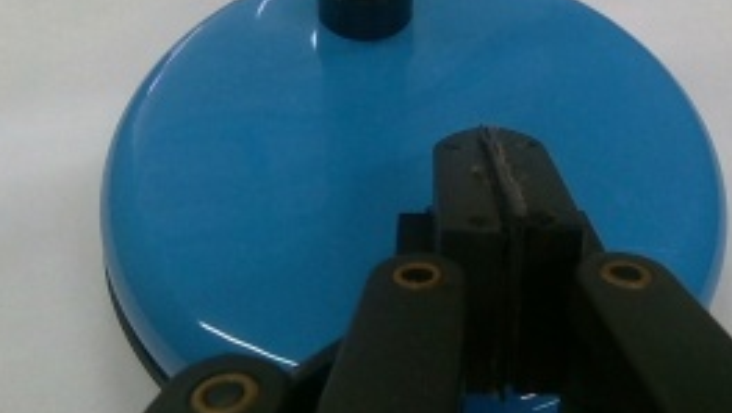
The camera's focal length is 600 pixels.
Q1. Along the viewing direction, how far away is the spot at (572, 403) in cm?
A1. The photo places the spot at (572, 403) at a depth of 7.7 cm.

Q2. Along the viewing direction, how far away is the spot at (533, 192) in cm?
A2. The photo places the spot at (533, 192) at a depth of 8.4 cm.

Q3. Along the viewing direction, how far away is the spot at (117, 411) in cm?
A3. The photo places the spot at (117, 411) at a depth of 12.3 cm.

